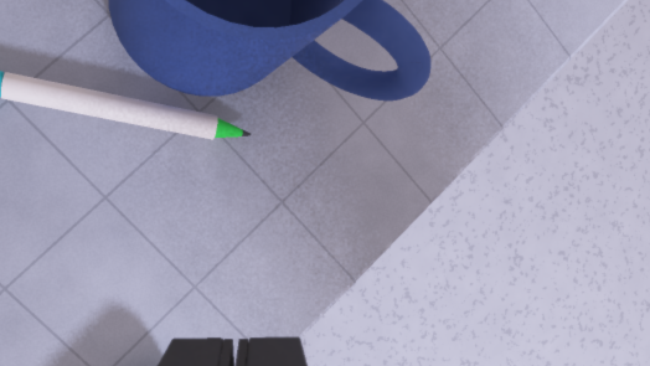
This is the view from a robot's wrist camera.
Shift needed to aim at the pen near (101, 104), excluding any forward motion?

Left 0.060 metres, up 0.004 metres

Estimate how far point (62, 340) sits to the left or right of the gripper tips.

Left 0.077 metres

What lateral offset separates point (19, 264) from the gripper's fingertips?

Left 0.090 metres

